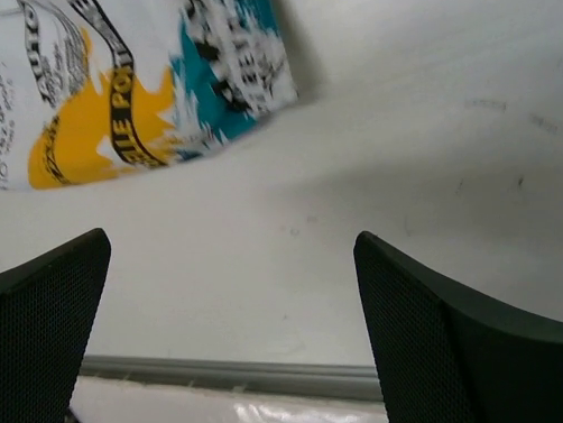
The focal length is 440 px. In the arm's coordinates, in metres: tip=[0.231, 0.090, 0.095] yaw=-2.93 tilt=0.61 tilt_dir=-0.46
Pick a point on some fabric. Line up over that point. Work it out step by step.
Fabric: pixel (142, 30)
Going straight down, the gripper lands at: (320, 147)
Error right in the picture ~ -0.073 m
Error up in the picture ~ 0.054 m
Picture right, in the arm's axes = (cos(yaw), sin(yaw)) = (cos(-2.93), sin(-2.93)) = (-0.978, -0.210)
Picture up, in the arm's axes = (-sin(yaw), cos(yaw)) = (0.210, -0.978)
Move = error right * picture right + error up * picture up = -0.073 * (-0.978, -0.210) + 0.054 * (0.210, -0.978) = (0.083, -0.037) m
New position = tip + move = (0.231, 0.090) + (0.083, -0.037) = (0.314, 0.053) m
Distance to move = sqrt(0.083**2 + (-0.037)**2) = 0.091 m
Lined up already (within 0.02 m)? 0.091 >= 0.02, so no
